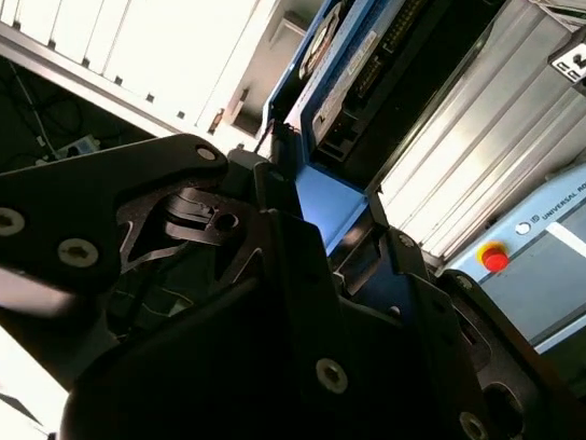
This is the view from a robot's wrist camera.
Guess how far the point at 43,209 is from the lens.
Options: 0.12 m | 0.07 m
0.07 m
How far is the point at 568,140 from me, looking through this camera?
Options: 0.51 m | 0.35 m
0.51 m
What's the camera depth reading for the point at 83,352?
Options: 0.07 m | 0.11 m | 0.04 m
0.07 m
